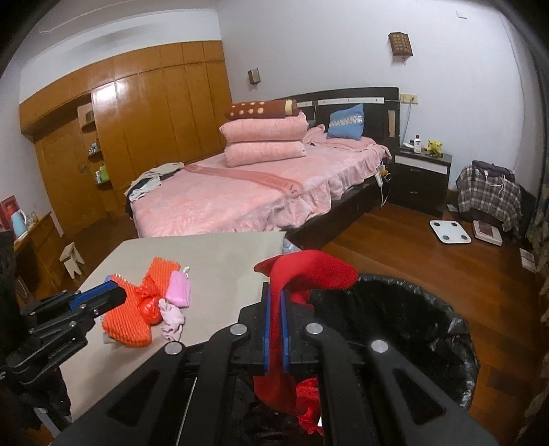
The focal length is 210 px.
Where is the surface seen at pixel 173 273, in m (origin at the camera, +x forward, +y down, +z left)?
(0.400, 0.081, 0.212)

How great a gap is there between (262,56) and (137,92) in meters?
1.919

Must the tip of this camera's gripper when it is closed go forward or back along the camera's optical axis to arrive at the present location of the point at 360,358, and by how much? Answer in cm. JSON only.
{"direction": "back", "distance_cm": 6.4}

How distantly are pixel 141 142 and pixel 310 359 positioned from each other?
11.225ft

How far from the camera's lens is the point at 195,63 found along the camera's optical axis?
8.037 feet

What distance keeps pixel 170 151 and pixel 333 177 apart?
2768 millimetres

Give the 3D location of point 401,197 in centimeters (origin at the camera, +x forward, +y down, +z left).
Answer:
(151.2, -30.4, -105.8)

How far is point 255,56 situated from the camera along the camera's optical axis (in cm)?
230.6

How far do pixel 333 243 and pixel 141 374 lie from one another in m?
1.300

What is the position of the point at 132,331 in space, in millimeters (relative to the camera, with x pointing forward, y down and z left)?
(270, 166, 241)

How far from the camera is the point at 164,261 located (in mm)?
443

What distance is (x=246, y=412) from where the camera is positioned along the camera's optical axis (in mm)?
167

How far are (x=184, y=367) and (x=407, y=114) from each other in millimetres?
2143

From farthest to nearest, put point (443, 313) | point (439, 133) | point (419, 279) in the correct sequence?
point (439, 133) > point (419, 279) > point (443, 313)

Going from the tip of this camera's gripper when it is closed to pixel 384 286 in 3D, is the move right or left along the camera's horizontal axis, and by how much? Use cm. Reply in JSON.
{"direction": "right", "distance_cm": 18.0}

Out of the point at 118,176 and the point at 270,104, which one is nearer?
the point at 270,104

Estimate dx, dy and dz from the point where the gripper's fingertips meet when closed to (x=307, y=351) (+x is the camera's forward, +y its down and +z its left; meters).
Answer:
(-0.058, 0.008, -0.011)

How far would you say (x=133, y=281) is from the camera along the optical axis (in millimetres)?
433

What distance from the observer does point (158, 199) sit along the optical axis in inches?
45.34

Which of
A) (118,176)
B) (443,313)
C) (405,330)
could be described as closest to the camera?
(443,313)

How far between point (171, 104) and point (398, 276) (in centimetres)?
355.5

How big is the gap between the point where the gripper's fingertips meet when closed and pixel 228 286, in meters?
0.282

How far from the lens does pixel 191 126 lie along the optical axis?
2.926 m

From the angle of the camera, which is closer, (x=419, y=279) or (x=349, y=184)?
(x=419, y=279)

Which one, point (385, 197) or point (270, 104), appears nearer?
point (270, 104)

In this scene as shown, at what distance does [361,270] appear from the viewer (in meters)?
1.051

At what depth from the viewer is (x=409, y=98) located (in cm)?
130.1
